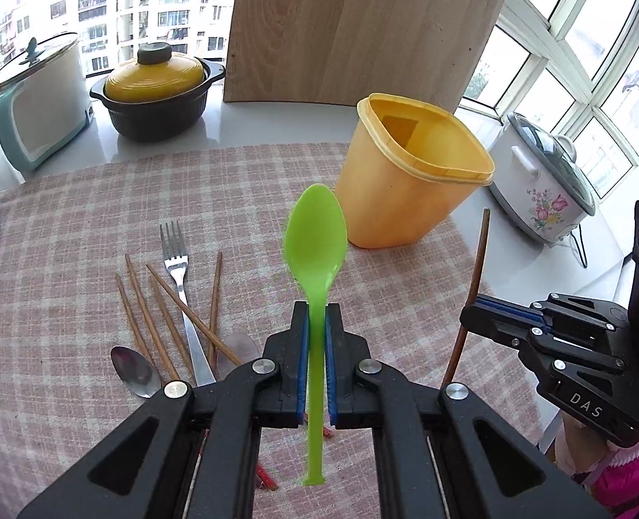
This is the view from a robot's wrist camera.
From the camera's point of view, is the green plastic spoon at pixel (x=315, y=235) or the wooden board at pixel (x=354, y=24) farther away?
The wooden board

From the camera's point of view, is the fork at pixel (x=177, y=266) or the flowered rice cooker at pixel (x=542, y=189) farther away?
The flowered rice cooker

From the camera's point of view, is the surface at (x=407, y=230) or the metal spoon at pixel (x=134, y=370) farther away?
The surface at (x=407, y=230)

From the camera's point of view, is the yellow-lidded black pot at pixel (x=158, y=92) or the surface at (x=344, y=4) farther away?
The surface at (x=344, y=4)

